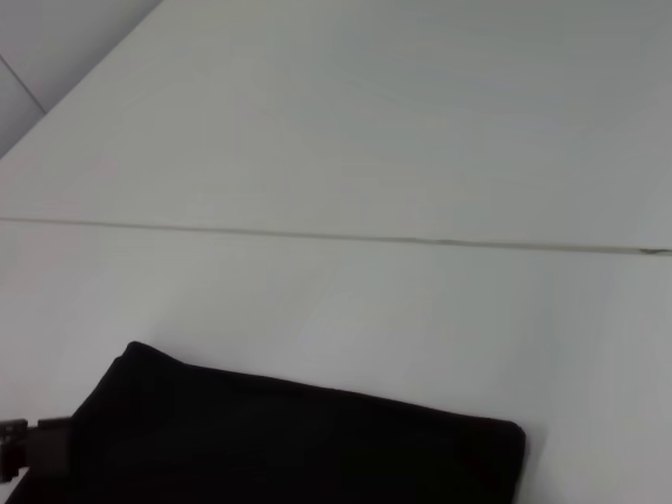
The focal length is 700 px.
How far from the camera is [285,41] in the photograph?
2.327 ft

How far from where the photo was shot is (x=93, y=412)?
405mm

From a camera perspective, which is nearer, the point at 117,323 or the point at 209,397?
the point at 209,397

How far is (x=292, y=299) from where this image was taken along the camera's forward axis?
1.391 feet

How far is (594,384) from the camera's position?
303 millimetres

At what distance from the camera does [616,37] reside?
1.576 feet

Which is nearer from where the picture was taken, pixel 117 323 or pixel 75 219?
pixel 117 323

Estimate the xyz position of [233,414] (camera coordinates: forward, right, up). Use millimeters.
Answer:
(374, -54, -86)

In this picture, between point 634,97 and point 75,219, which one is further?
point 75,219

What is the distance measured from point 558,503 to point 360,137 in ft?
1.040

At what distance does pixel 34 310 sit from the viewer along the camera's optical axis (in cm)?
53.8

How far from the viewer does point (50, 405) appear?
0.446 m

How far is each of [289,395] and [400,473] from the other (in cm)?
8.4

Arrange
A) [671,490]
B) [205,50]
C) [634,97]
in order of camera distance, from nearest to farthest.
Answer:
[671,490] < [634,97] < [205,50]

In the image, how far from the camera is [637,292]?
1.076ft

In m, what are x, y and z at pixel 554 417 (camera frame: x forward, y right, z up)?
(0.299, 0.093, -0.070)

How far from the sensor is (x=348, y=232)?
0.449 metres

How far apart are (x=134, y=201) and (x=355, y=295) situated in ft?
0.894

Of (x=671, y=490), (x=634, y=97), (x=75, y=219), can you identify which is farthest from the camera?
(x=75, y=219)

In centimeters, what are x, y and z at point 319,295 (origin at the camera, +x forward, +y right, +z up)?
(41.7, -1.0, -2.6)

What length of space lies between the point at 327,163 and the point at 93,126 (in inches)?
13.91

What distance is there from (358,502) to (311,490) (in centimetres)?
2.6

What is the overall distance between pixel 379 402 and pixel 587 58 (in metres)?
0.288
